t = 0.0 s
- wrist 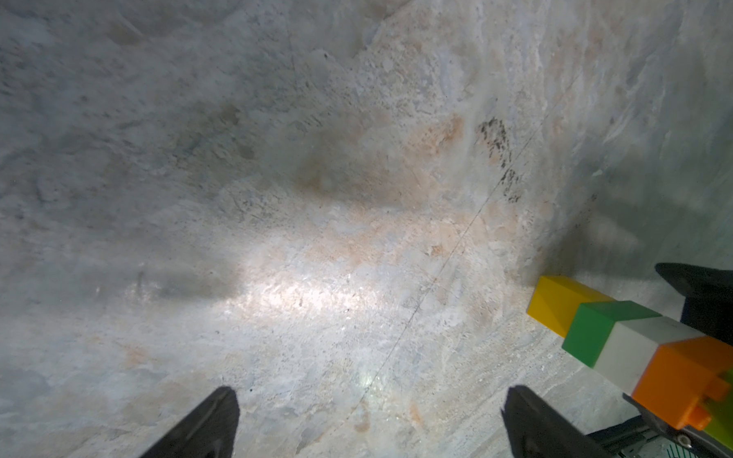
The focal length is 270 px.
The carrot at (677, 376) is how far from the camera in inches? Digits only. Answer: 5.1
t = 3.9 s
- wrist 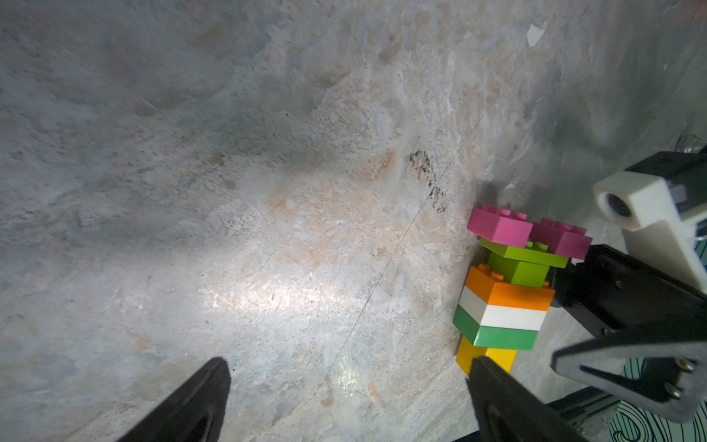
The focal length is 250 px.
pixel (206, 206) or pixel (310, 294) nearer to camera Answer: pixel (206, 206)
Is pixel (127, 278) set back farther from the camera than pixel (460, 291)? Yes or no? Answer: No.
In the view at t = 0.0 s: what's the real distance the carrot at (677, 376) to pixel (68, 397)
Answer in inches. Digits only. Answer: 10.8
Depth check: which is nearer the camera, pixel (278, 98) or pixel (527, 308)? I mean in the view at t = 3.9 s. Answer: pixel (278, 98)
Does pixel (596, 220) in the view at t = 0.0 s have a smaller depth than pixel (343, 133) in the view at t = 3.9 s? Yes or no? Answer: No.
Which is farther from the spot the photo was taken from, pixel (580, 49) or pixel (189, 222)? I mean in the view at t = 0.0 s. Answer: pixel (580, 49)
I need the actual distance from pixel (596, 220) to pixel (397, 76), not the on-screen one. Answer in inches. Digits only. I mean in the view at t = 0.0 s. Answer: 7.9
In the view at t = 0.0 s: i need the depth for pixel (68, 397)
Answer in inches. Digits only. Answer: 4.3
